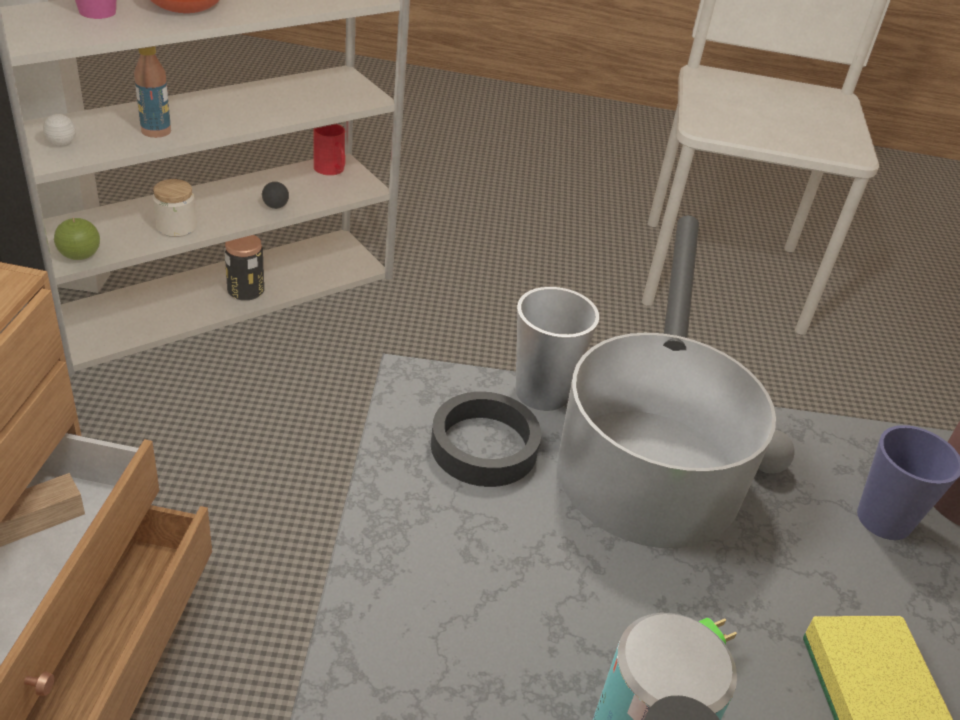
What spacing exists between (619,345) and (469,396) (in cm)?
14.3

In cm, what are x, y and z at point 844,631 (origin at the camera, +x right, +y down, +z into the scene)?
(27.2, 20.3, 73.5)

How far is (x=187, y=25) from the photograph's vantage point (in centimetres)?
177.2

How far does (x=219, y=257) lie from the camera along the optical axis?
239.1cm

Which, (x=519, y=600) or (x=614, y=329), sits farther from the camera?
(x=614, y=329)

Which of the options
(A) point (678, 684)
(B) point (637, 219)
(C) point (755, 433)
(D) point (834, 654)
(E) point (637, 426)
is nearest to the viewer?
(A) point (678, 684)

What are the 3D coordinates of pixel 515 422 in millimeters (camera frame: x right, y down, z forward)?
(32, 57, 898)

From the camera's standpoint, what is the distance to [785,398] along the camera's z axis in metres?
2.210

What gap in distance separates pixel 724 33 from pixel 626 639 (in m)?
2.074

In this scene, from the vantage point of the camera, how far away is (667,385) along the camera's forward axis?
0.913 m

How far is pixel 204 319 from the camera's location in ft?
7.147

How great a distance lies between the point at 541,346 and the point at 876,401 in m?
1.611

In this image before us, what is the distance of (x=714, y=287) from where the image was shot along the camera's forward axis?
2.524m

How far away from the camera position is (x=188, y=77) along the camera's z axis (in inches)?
122.89

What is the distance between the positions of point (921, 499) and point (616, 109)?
2.653 meters

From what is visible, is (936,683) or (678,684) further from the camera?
(936,683)

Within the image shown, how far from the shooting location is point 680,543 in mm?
812
